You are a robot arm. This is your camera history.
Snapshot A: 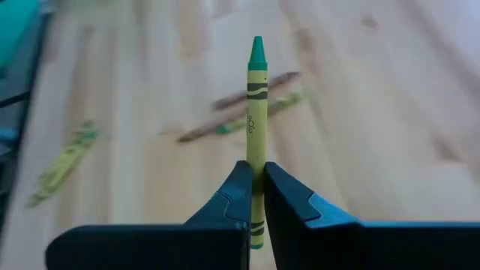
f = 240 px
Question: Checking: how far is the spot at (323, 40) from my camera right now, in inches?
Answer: 10.1

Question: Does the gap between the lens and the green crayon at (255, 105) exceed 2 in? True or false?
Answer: True.

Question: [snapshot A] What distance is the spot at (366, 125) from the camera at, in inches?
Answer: 8.3

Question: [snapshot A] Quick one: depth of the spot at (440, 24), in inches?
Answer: 9.0

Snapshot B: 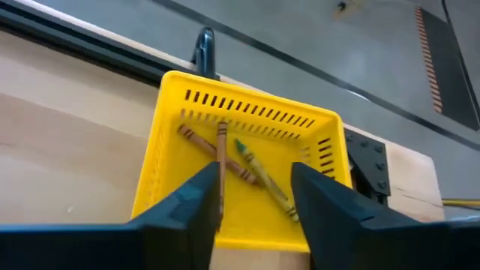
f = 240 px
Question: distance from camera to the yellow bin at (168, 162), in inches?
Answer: 8.0

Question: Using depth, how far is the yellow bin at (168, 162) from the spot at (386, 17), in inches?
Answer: 107.3

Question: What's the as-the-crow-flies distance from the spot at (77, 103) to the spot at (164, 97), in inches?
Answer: 3.4

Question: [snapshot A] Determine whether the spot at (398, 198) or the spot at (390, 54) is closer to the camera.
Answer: spot at (398, 198)

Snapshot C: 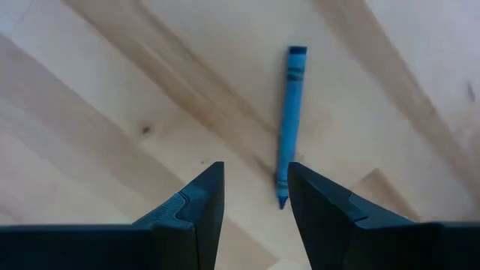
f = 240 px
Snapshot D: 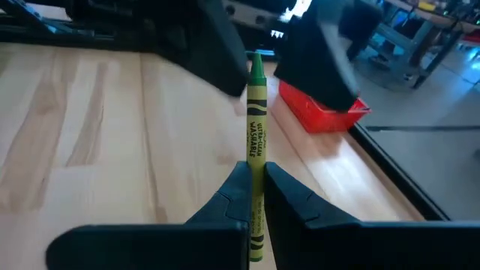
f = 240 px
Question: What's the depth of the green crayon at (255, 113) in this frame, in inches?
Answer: 3.9

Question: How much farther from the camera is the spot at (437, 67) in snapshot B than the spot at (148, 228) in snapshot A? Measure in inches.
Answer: 84.4

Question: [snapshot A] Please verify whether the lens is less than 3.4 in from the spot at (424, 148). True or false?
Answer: False.

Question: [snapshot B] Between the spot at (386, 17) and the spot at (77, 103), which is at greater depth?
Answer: spot at (386, 17)

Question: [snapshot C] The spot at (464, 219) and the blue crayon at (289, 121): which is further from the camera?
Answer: spot at (464, 219)

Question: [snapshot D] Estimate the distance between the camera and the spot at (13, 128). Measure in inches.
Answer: 11.3

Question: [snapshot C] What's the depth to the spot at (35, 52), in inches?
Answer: 4.6

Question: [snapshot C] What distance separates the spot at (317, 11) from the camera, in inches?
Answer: 4.5

